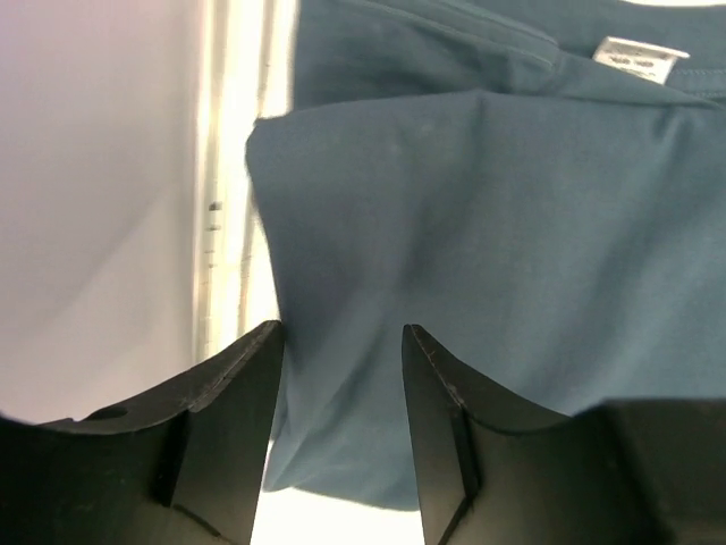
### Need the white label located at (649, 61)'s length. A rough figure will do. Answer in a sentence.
The longest measurement of the white label located at (649, 61) is around 1 inch.

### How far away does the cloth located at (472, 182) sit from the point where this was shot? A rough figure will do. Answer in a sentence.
The camera depth at the cloth located at (472, 182) is 7 inches.

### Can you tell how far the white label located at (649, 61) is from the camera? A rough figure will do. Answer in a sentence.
Relative to the camera, the white label located at (649, 61) sits at a depth of 6 inches.

